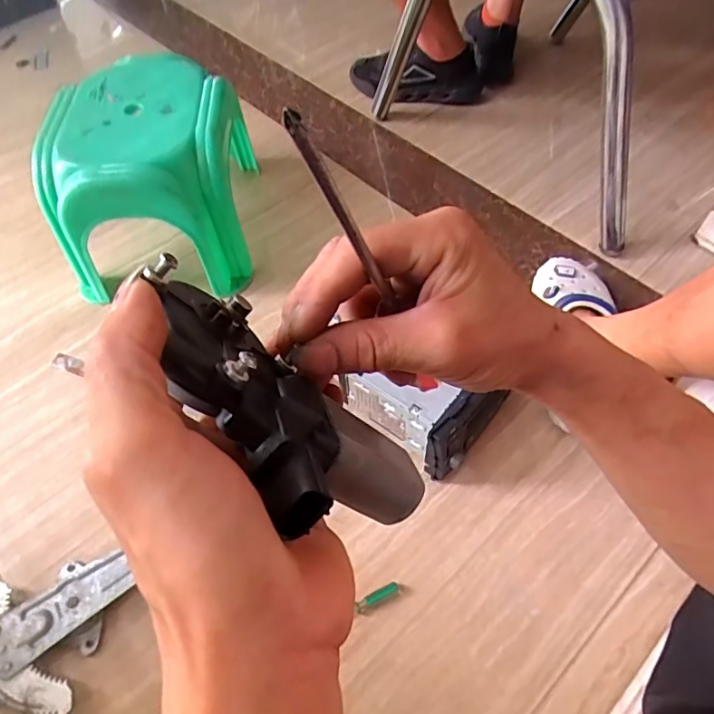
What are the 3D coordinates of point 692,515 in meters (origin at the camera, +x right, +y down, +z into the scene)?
(0.176, 0.083, 0.277)

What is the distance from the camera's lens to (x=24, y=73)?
3.691ft

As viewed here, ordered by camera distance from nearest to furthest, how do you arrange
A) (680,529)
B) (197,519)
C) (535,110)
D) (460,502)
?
(197,519) → (680,529) → (460,502) → (535,110)

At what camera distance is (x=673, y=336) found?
0.492 m

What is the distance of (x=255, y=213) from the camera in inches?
39.14

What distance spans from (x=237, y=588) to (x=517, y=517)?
58.7 cm

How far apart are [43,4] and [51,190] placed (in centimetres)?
80.0

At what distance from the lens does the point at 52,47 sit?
1.174 metres

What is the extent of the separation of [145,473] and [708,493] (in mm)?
274

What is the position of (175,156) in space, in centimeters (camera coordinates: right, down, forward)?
(-23.5, -25.9, 68.4)

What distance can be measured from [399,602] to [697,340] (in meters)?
0.411

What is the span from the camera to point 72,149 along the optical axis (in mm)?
707

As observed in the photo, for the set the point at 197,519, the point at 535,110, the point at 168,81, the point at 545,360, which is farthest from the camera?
the point at 535,110

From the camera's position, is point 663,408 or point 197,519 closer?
point 197,519

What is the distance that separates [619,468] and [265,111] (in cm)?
97.8

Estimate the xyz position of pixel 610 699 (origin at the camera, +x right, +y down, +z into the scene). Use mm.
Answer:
(263, 357, 551)

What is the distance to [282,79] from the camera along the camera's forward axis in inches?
43.31

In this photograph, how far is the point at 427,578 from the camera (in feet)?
2.025

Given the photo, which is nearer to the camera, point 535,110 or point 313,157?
point 313,157

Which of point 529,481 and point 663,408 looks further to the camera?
point 529,481

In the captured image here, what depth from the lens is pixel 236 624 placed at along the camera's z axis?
0.456ft

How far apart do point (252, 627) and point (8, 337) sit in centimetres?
84.1

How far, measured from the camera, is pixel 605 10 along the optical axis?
1.952 feet
